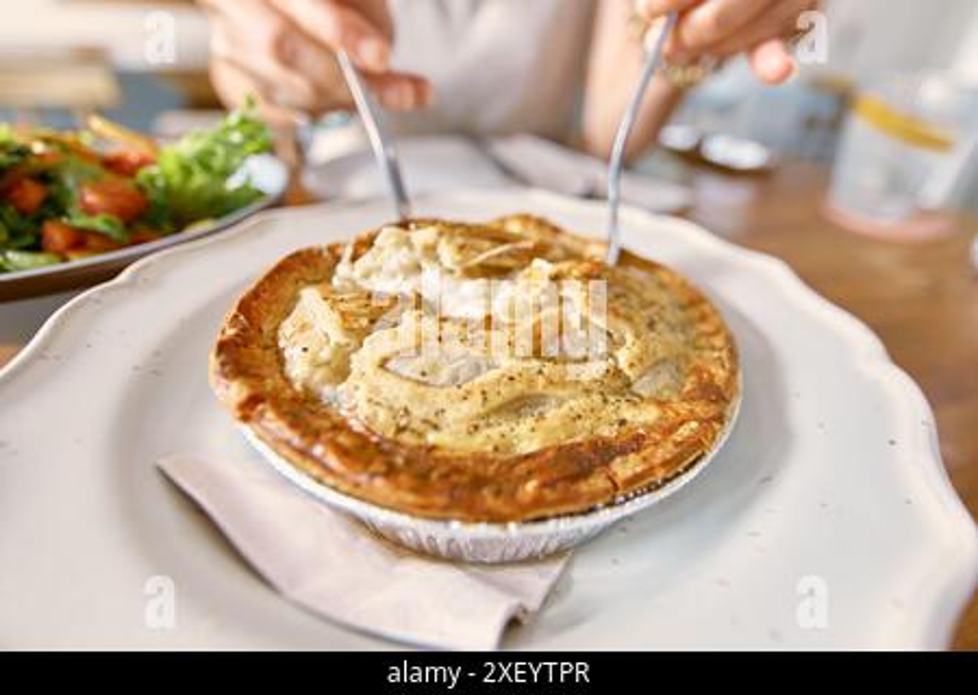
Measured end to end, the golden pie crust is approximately 14.8 cm.
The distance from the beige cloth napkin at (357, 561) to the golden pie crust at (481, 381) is 6.0 cm.
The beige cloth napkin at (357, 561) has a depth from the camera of 28.1 cm.
